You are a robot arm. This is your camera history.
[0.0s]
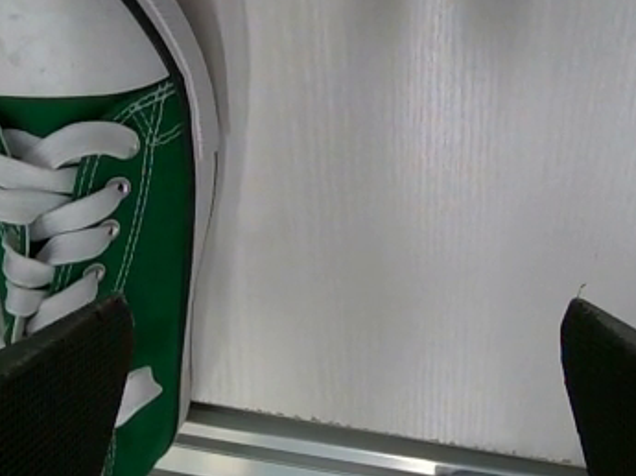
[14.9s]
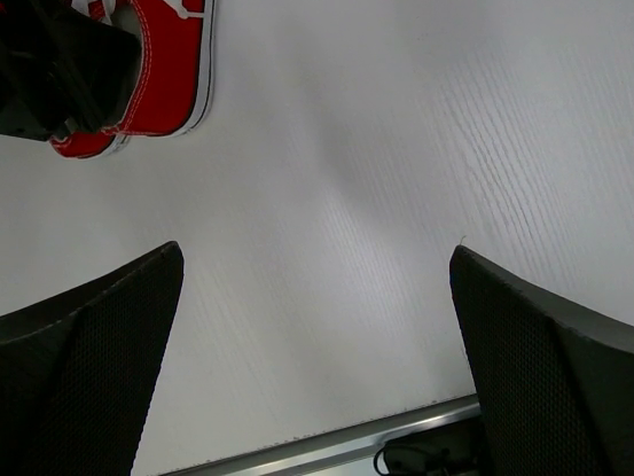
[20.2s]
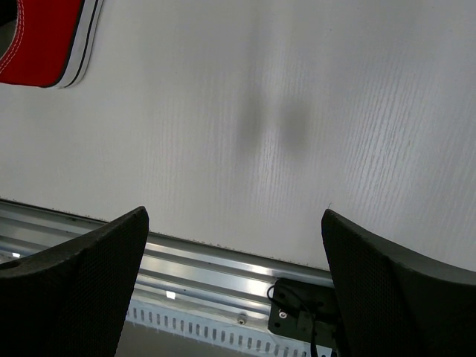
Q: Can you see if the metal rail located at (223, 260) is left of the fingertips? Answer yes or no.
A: yes
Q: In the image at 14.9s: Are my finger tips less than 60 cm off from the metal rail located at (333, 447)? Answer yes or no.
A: yes
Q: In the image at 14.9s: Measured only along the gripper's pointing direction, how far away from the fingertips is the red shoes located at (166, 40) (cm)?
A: Something like 17.5 cm.
